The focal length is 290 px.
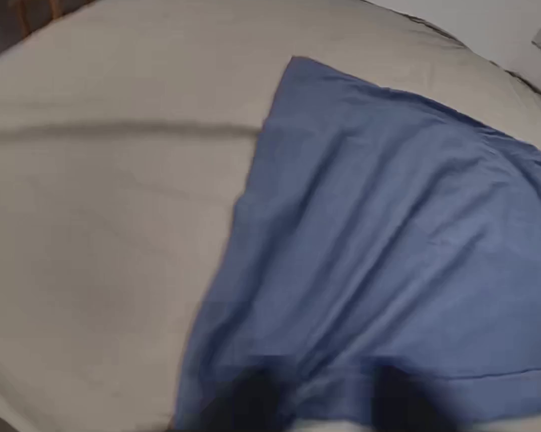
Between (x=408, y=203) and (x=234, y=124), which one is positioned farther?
(x=234, y=124)

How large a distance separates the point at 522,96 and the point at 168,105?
3.824 ft

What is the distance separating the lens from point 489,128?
428mm

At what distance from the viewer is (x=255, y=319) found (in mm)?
184

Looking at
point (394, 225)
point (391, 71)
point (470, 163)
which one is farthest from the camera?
point (391, 71)

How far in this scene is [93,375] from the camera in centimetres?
14.8

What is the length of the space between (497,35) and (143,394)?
5.169ft

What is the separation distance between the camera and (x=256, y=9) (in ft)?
2.018

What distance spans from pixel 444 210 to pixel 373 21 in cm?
78.6

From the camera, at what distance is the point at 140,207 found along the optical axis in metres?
0.228

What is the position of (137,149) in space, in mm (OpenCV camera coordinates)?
(-135, -67, 267)

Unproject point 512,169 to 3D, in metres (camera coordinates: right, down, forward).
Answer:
(0.392, -0.089, 0.351)

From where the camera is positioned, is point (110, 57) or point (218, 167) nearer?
point (218, 167)

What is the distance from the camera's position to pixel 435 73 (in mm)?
547

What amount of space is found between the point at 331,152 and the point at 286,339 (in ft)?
0.634

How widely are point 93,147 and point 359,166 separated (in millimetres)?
281

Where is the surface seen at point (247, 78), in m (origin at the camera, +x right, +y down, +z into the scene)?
(-0.039, -0.191, 0.373)

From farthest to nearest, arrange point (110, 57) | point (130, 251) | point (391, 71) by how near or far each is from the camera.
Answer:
1. point (391, 71)
2. point (110, 57)
3. point (130, 251)

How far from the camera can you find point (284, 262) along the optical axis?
21.2 cm

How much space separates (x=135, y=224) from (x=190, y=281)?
2.74 inches

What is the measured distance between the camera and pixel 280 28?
53.4 centimetres

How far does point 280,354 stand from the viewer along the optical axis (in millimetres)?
171

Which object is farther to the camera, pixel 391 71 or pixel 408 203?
pixel 391 71
